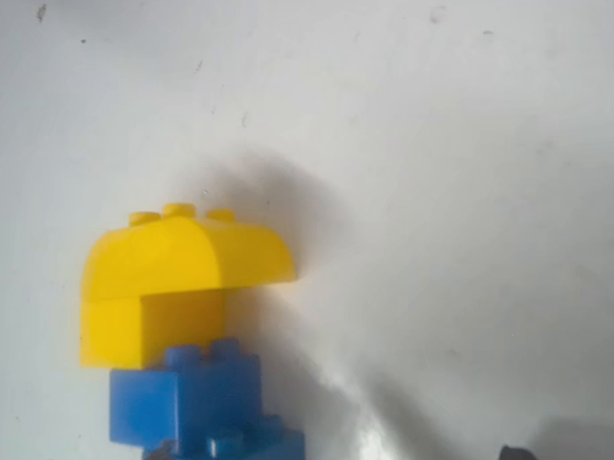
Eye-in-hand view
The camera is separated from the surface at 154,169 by 16.6 centimeters.
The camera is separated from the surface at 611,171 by 8.7 centimeters.
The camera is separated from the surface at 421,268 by 10.7 centimeters.
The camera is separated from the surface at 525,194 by 9.6 centimeters.
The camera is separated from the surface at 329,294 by 12.1 centimeters.
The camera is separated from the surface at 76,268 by 19.3 centimeters.
